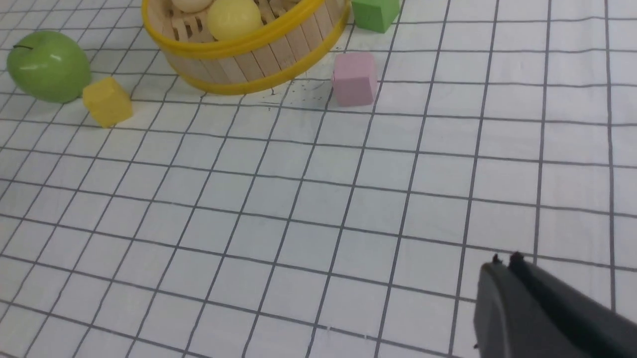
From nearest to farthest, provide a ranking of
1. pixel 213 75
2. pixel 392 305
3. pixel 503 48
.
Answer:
pixel 392 305
pixel 503 48
pixel 213 75

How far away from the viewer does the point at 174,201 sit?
431mm

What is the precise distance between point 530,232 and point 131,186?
14.49 inches

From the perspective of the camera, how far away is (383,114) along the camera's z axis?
42.1cm

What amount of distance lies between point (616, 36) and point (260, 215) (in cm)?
35.2

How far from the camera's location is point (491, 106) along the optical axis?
39.5 centimetres

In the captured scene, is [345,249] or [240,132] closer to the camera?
[345,249]

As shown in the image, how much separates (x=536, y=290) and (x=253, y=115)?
397mm

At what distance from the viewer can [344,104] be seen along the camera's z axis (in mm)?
436

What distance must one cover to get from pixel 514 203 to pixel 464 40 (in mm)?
185

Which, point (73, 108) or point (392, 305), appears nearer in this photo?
point (392, 305)

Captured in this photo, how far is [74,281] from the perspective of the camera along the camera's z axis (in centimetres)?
41.4

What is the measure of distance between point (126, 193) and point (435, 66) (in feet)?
1.08

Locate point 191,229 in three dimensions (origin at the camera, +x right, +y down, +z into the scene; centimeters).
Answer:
(-12.3, 3.9, 40.9)

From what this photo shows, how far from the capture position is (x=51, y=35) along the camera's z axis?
520 mm

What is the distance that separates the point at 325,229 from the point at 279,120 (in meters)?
0.14

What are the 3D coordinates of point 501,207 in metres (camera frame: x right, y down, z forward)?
(0.132, 0.015, 0.346)

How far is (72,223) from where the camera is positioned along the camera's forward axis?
45.0 centimetres

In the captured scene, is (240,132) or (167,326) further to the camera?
(240,132)

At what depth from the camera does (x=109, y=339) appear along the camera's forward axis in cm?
37.5

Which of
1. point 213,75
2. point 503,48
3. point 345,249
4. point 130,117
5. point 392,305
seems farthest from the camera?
point 130,117

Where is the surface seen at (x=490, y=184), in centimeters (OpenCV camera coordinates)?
(12.9, -0.2, 35.8)

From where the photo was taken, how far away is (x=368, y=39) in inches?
18.81
